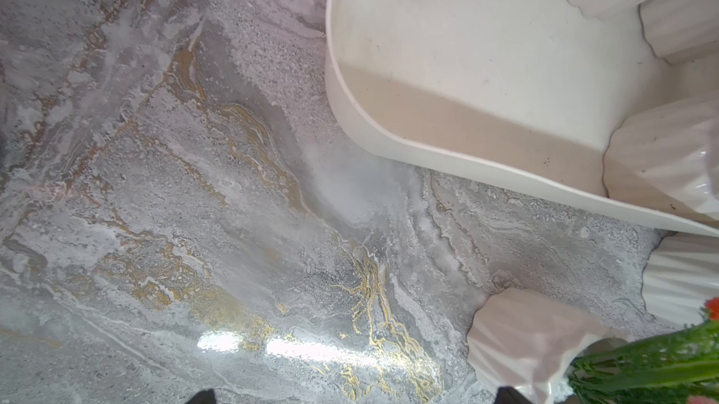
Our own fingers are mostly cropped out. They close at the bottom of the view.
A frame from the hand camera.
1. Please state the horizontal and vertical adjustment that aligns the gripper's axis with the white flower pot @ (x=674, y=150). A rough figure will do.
0.23 m to the right; 0.05 m up
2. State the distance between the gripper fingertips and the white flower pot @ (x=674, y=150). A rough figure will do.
around 0.28 m
